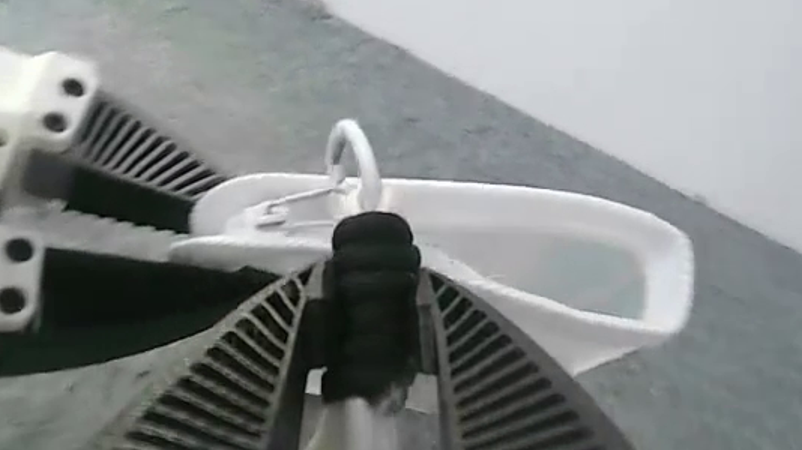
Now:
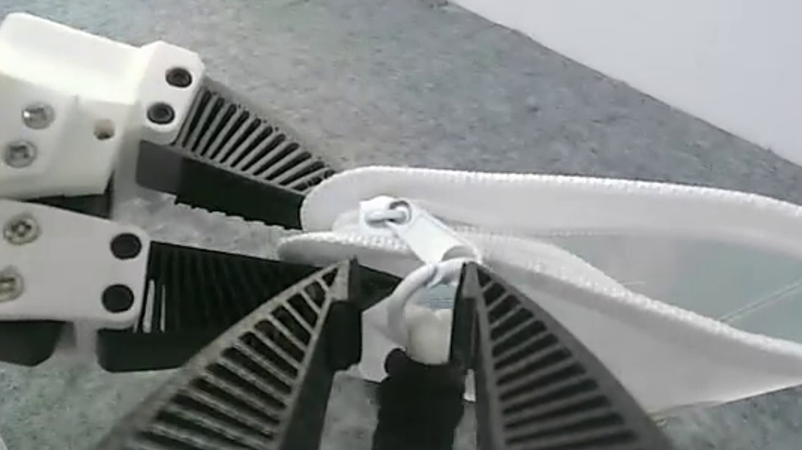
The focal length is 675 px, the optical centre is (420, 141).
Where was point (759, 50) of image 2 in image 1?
[609, 70]
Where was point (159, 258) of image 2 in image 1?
[53, 261]
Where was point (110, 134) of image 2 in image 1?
[4, 142]
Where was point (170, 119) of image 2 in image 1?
[64, 127]
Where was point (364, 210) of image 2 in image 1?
[251, 215]
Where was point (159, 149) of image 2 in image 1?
[53, 157]
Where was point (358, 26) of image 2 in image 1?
[240, 36]
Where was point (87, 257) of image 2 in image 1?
out of view
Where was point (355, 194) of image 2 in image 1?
[243, 199]
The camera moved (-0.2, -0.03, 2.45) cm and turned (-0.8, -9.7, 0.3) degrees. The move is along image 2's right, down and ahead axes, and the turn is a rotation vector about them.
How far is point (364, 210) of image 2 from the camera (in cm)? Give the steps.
Same point in image 1: (251, 215)
Lens distortion: small
Corrected for the turn = (251, 215) rotated by (0.8, 9.7, -0.3) degrees = (369, 204)
Shift in y = 204 - 210 = -6 px, too small to triangulate
Estimated depth ≈ 15.9 cm
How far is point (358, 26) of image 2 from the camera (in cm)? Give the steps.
Same point in image 1: (240, 36)
Lens distortion: small
Corrected for the turn = (240, 36) rotated by (0.8, 9.7, -0.3) degrees = (357, 30)
Shift in y = 30 - 26 = 4 px, too small to triangulate
Estimated depth ≈ 64.0 cm
